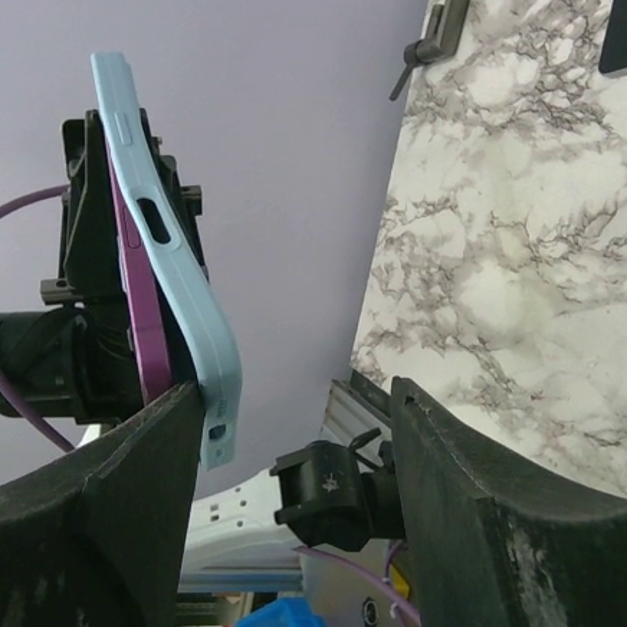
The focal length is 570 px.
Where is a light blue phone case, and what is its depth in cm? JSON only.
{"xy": [179, 275], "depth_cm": 15.0}
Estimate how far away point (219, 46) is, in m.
0.70
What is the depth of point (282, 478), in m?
0.51
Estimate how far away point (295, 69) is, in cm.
73.5
